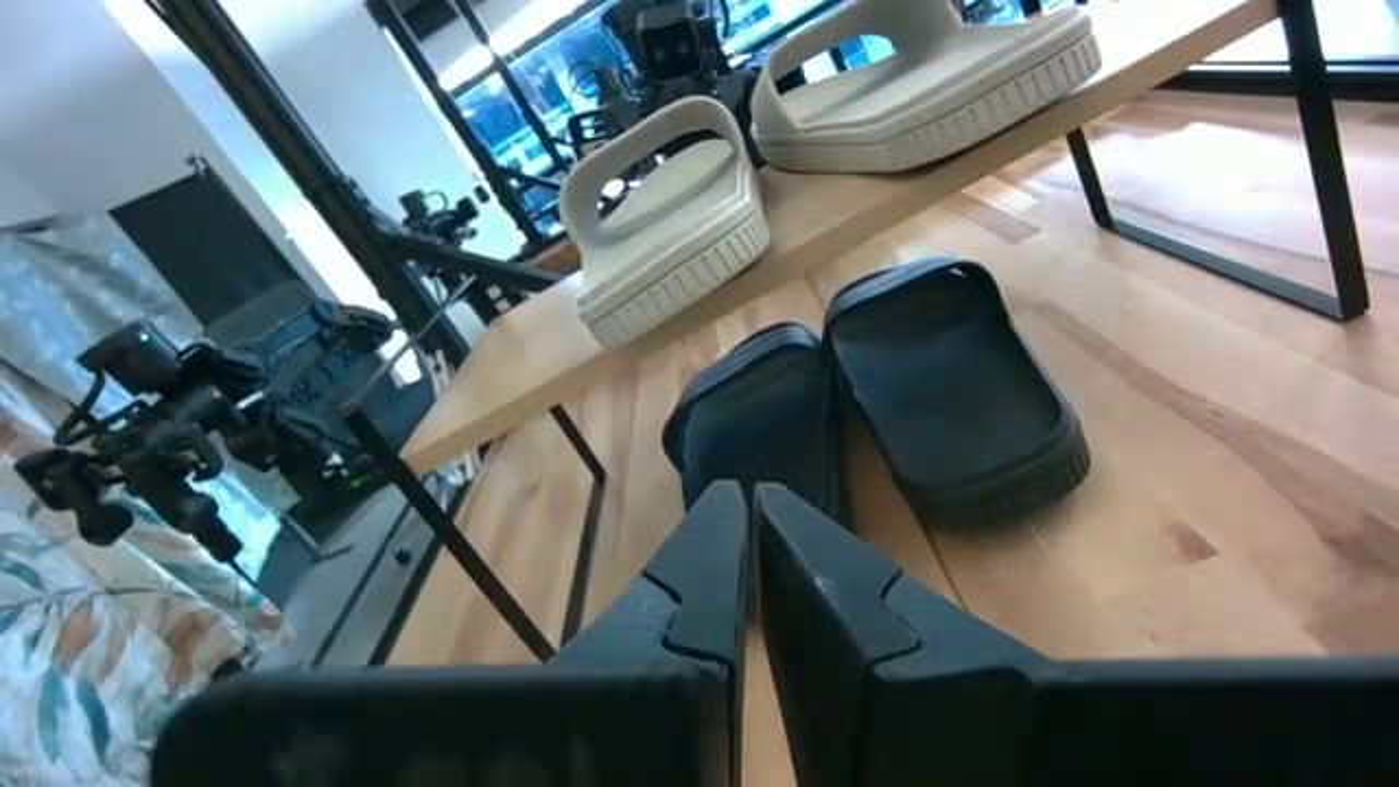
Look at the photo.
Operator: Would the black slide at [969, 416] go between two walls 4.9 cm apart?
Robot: no
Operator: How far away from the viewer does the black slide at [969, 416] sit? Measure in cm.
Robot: about 33.7 cm
